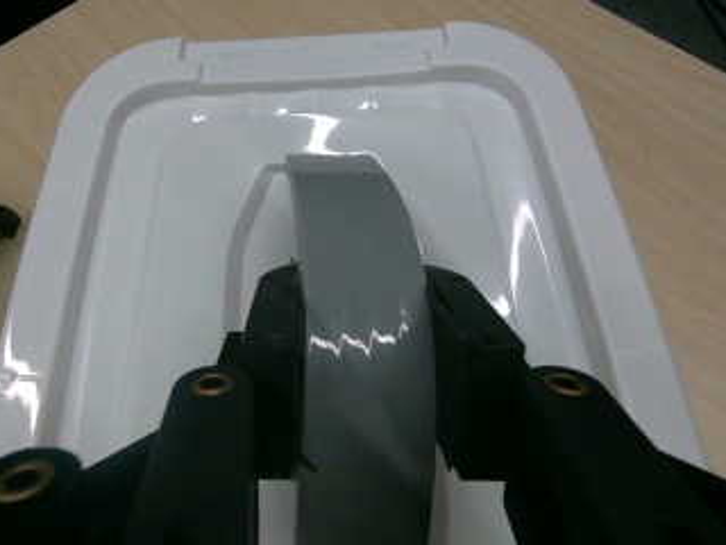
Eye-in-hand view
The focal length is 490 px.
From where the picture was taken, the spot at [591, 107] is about 0.34 m away.
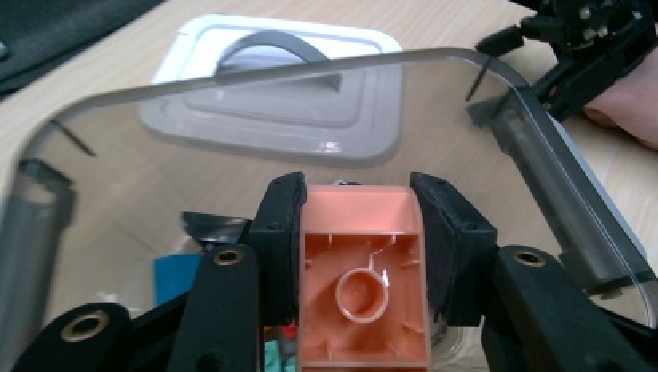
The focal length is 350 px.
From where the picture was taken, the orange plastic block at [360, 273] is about 0.09 m away.
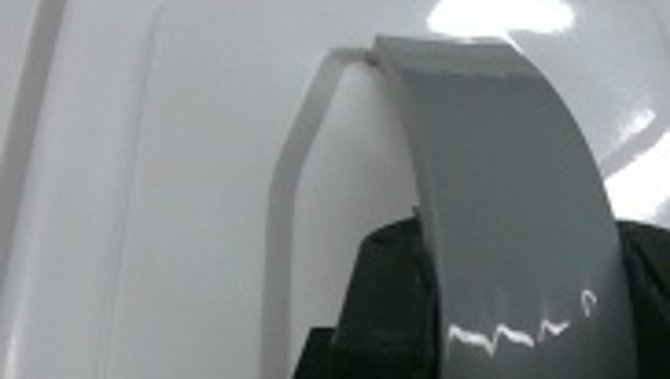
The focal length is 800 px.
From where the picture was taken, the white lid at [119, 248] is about 0.19 m away.
